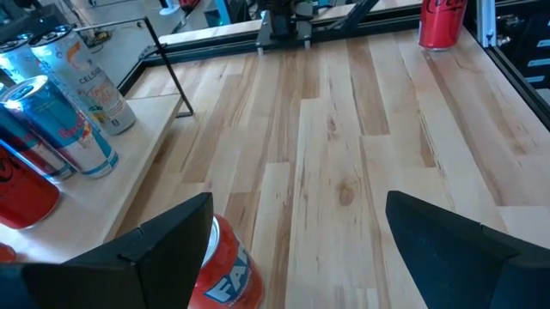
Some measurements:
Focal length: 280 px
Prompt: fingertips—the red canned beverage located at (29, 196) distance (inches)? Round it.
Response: 15

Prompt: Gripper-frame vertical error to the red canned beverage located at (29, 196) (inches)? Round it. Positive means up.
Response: -4

